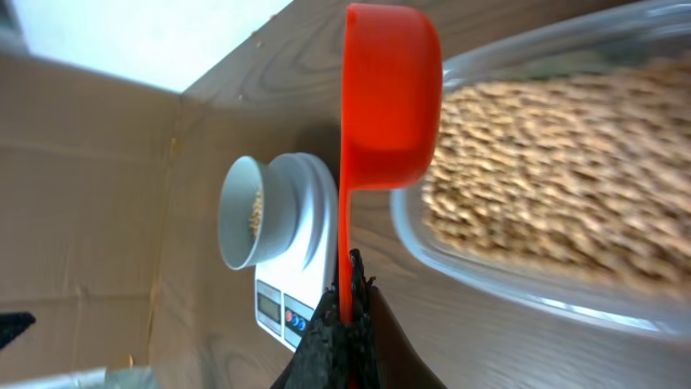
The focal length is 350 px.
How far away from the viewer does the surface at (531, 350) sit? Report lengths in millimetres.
208 millimetres
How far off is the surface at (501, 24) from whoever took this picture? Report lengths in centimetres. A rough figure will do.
25 centimetres
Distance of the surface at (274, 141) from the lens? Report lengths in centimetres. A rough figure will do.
51 centimetres
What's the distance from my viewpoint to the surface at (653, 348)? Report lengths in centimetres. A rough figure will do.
17 centimetres
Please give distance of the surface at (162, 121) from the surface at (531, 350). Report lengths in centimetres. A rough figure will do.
110 centimetres
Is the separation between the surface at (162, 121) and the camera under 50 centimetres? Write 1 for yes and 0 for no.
0
